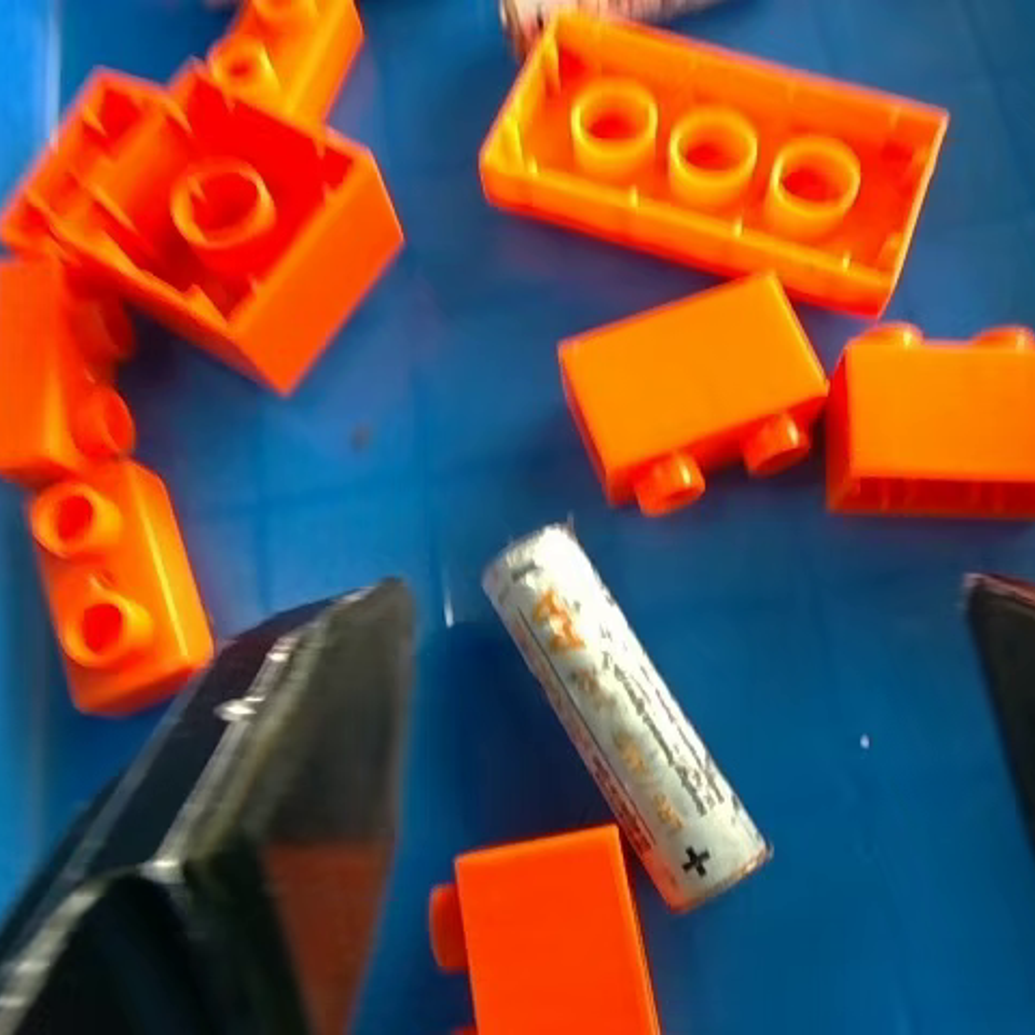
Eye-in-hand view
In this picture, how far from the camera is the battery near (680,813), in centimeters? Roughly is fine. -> 10 centimeters or so.
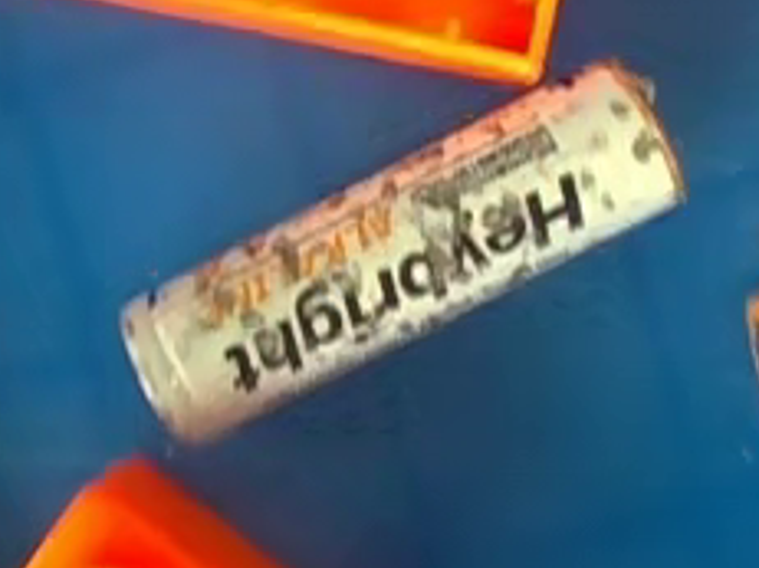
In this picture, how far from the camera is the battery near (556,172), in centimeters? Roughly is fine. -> 10 centimeters or so.
